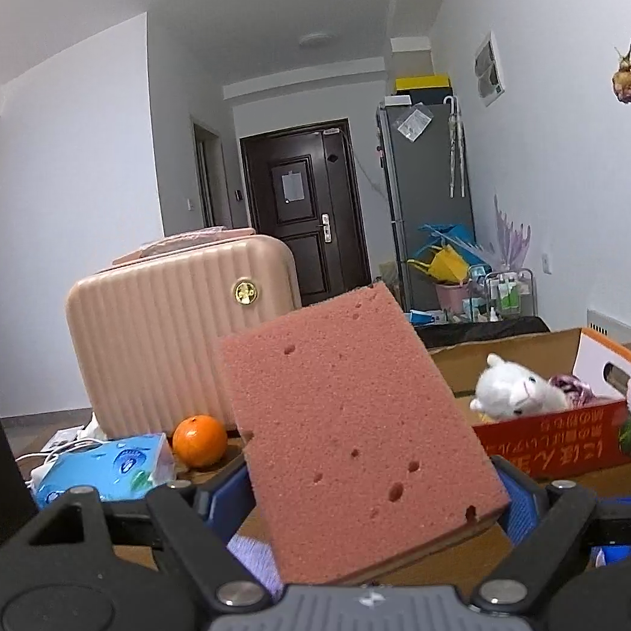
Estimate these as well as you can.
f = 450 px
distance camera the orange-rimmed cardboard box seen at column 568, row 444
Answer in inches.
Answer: Somewhere near 13.6 inches.
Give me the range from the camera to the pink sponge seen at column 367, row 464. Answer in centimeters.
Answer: It's 12.5 centimeters away.
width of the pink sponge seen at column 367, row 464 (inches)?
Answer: Around 2.6 inches, I'd say.
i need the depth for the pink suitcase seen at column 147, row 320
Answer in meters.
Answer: I'd estimate 0.488 meters.
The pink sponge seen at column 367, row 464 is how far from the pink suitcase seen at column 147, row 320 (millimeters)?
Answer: Around 456 millimeters, point to point.
